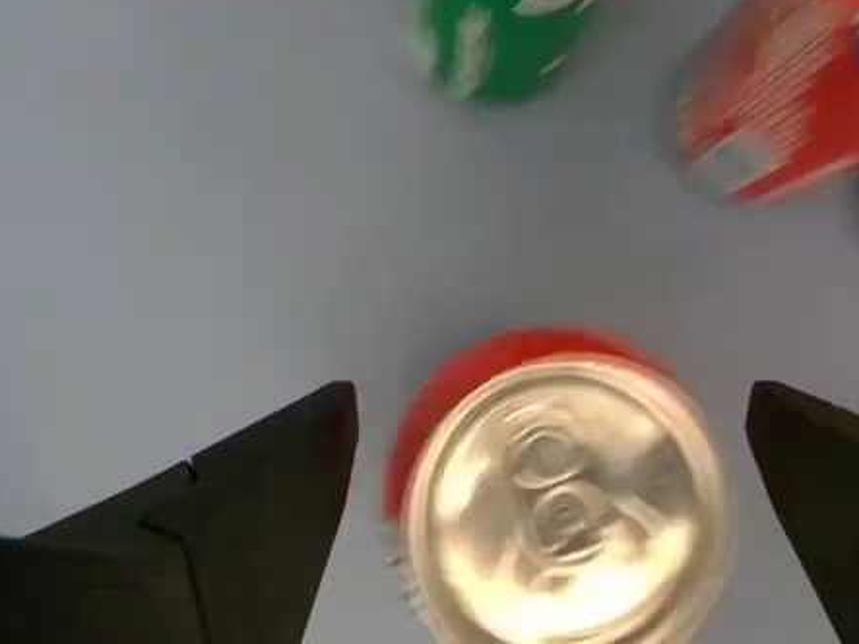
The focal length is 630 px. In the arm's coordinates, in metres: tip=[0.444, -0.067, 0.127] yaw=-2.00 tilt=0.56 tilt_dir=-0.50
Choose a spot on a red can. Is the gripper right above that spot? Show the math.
Red can: pixel (561, 499)
Where the gripper would land: (554, 409)
Offset right in the picture ≈ 0.001 m
Offset up in the picture ≈ -0.015 m
Picture right, in the arm's axes = (cos(yaw), sin(yaw)) = (cos(-2.00), sin(-2.00)) = (-0.416, -0.909)
Picture up, in the arm's axes = (-sin(yaw), cos(yaw)) = (0.909, -0.416)
Move = offset right × picture right + offset up × picture up = 0.001 × (-0.416, -0.909) + (-0.015) × (0.909, -0.416) = (-0.014, 0.005) m
Goal = tip + move = (0.444, -0.067) + (-0.014, 0.005) = (0.430, -0.062) m
Length of the move = √((-0.014)² + 0.005²) = 0.015 m
Lined up (within 0.02 m)? 0.015 < 0.02, so yes
